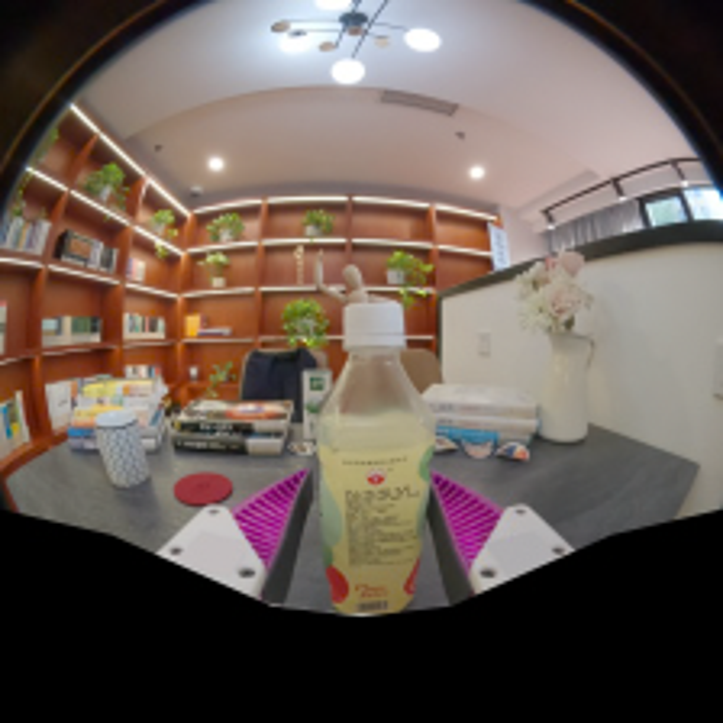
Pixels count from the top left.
Q: As seen in the photo, which lies farther from the camera: pixel (359, 414) or pixel (204, 337)?
A: Pixel (204, 337) is further away.
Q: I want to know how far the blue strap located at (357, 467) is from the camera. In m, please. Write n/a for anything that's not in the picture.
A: n/a
Q: Where in the image do you see a small red coaster, and how far from the camera (in m)? Write n/a for anything that's not in the picture.
A: (204, 488), 0.30m
Q: Quick one: depth of pixel (221, 288), in m?
A: It's 2.25m away.
